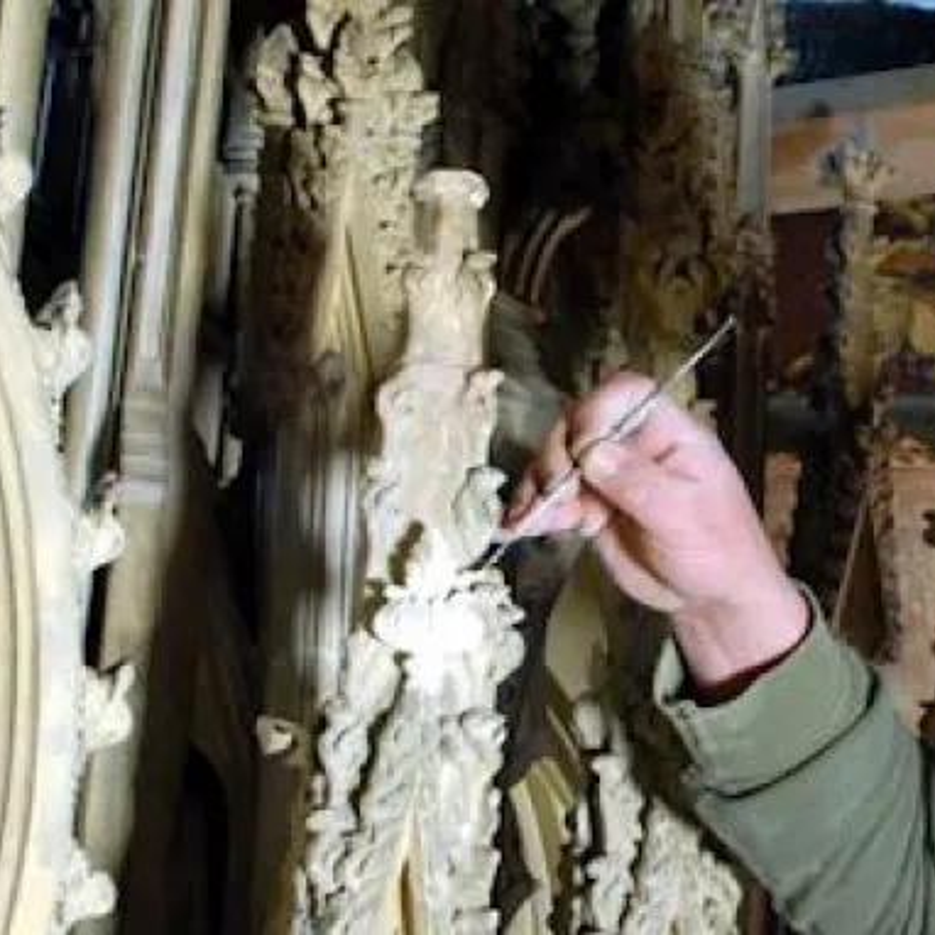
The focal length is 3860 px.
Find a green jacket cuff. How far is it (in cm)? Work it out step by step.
Location: (767, 713)
Opposite edges: (684, 742), (872, 674)
Apparent size = √((872 - 684)² + (742 - 674)²) = 200 px
True size ≈ 8.9 cm
Depth = focal length · true size / apparent size = 3860 · 8.9 / 200 = 171.8 cm
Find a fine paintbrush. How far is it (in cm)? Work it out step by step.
Location: (613, 434)
Opposite edges: (478, 566), (733, 319)
Apparent size = √((733 - 478)² + (566 - 319)²) = 355 px
True size ≈ 15.0 cm
Depth = focal length · true size / apparent size = 3860 · 15.0 / 355 = 163.1 cm
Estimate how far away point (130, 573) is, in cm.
191.1
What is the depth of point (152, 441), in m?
1.94
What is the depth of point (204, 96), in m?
2.07
